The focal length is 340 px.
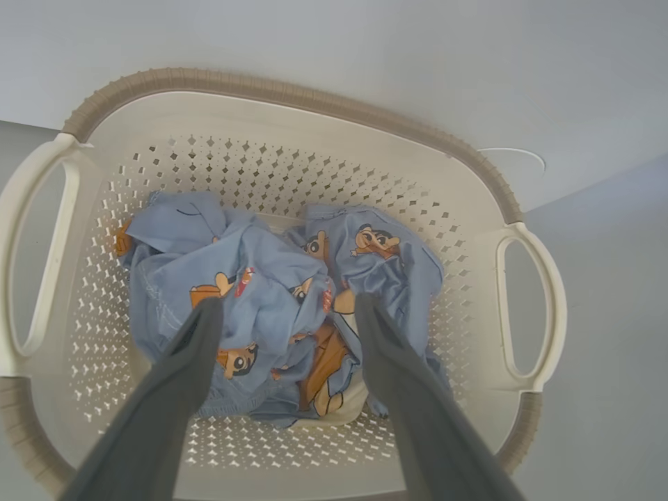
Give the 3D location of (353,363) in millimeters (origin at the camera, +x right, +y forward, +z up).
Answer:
(15, 283, -90)

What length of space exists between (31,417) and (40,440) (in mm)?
10

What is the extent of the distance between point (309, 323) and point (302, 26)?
0.162 meters

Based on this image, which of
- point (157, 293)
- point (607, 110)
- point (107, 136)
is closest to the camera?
point (107, 136)

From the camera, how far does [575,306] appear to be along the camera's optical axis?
472mm

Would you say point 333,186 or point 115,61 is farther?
point 333,186

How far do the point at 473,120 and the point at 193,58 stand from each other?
18.7 centimetres

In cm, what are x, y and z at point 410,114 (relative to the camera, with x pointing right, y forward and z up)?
(5.1, 23.9, 9.2)

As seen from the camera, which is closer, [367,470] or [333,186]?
[367,470]

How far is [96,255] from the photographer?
186mm

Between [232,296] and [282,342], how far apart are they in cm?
4.3

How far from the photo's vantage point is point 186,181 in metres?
0.250

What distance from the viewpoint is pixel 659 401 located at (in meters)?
0.490

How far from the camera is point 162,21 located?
15.9 cm

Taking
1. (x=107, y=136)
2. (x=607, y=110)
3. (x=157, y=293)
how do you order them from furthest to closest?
(x=607, y=110) → (x=157, y=293) → (x=107, y=136)

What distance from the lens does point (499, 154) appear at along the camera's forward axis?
29.6 centimetres

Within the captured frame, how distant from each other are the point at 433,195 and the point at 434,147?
44 mm

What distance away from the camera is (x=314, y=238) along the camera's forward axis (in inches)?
11.24

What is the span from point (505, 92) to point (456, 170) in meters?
0.060

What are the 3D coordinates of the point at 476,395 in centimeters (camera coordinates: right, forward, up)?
(9.8, 25.3, -10.0)

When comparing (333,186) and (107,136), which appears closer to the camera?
(107,136)

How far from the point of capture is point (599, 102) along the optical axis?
0.235 meters

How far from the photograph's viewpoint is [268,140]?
9.31 inches
